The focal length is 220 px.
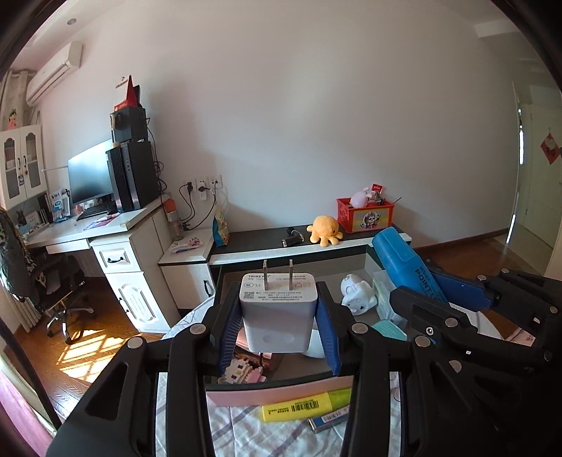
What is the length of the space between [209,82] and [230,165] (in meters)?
0.572

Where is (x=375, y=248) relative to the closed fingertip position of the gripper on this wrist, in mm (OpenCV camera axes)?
(67, -24, 6)

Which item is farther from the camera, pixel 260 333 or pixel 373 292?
pixel 373 292

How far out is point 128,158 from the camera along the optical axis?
0.880 metres

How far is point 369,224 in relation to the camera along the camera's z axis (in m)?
1.254

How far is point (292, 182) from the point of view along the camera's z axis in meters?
1.343

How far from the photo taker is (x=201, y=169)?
1.265 m

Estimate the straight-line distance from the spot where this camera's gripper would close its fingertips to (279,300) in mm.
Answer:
31

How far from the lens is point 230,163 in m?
1.269

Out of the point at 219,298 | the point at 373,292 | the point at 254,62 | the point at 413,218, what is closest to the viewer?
the point at 373,292

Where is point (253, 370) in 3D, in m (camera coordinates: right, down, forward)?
(-0.027, 0.162, 0.214)

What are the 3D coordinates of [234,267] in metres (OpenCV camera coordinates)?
(-0.075, 0.064, 0.379)

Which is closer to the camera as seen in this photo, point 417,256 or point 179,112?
point 417,256

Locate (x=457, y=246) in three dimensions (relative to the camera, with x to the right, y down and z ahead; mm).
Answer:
(1854, 154, 1648)

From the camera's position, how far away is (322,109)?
46.35 inches

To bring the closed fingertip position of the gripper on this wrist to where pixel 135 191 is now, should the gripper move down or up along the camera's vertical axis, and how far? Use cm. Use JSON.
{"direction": "up", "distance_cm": 24.6}

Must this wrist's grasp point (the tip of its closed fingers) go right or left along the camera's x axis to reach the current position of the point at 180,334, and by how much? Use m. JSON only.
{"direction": "left", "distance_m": 0.037}

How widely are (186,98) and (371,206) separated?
1335mm

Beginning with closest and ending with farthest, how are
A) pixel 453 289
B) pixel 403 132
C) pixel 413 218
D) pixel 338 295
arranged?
pixel 453 289
pixel 338 295
pixel 403 132
pixel 413 218

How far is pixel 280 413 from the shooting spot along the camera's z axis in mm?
170

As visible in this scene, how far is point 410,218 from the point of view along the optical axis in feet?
4.930

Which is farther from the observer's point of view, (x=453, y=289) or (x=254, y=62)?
(x=254, y=62)

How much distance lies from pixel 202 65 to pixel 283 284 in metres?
1.475

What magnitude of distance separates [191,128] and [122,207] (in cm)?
63.1

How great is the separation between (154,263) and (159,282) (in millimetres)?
116

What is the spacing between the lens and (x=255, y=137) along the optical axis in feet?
4.010

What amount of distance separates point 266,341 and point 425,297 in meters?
0.094
